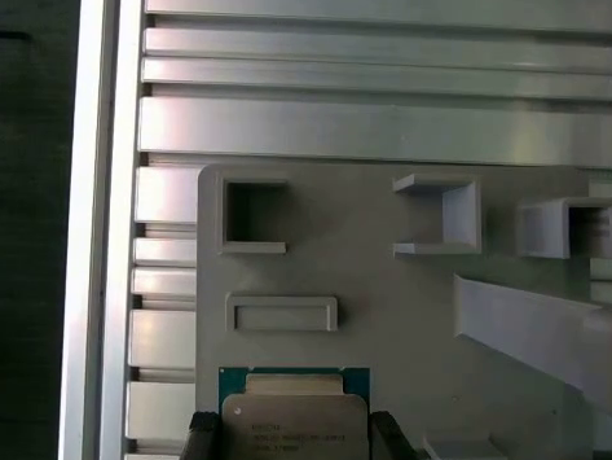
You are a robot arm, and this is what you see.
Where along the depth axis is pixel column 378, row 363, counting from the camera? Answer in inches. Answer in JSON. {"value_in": 11.2}
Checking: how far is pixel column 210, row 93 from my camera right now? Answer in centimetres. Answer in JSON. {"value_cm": 28.6}
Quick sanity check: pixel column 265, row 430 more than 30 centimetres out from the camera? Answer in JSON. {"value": false}
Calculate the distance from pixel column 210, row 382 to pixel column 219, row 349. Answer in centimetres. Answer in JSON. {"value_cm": 1.9}
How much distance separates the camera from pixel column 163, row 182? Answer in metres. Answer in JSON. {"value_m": 0.282}
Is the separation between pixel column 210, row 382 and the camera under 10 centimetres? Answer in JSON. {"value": false}
